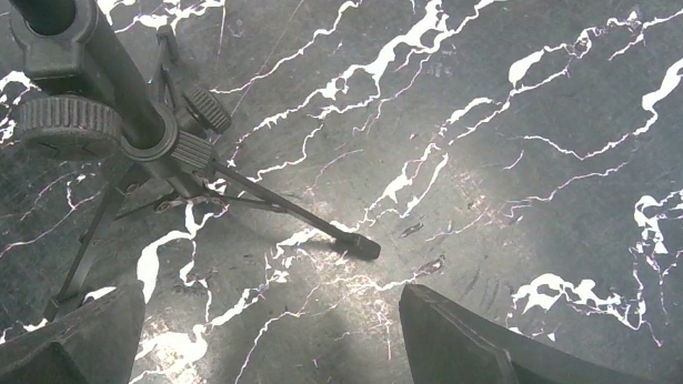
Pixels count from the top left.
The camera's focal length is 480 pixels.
- Can I get the width of the black knob at (69,128)?
- 2.1 cm
- Say the depth of the black knob at (69,128).
- 10.0 cm
